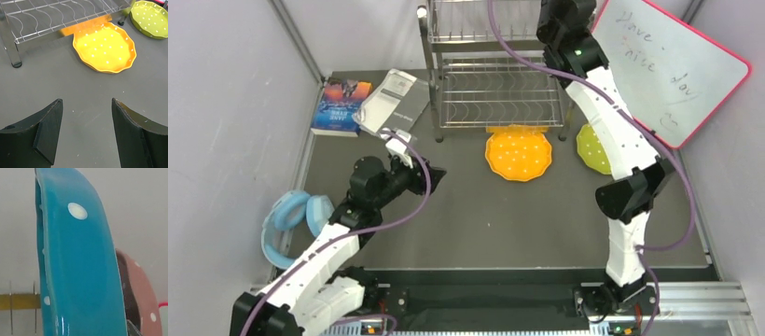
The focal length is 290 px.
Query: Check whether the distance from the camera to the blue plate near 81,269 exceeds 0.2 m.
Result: No
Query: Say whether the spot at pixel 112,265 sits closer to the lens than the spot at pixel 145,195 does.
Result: Yes
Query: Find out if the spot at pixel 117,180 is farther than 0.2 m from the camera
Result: Yes
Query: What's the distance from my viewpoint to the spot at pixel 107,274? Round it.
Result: 0.11 m
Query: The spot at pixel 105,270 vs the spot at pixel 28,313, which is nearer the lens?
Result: The spot at pixel 105,270
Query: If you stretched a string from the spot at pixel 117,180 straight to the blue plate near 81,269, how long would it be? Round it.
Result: 0.28 m
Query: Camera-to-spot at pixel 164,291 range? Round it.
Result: 0.48 m
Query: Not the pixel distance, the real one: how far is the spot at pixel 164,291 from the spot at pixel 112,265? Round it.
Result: 0.40 m
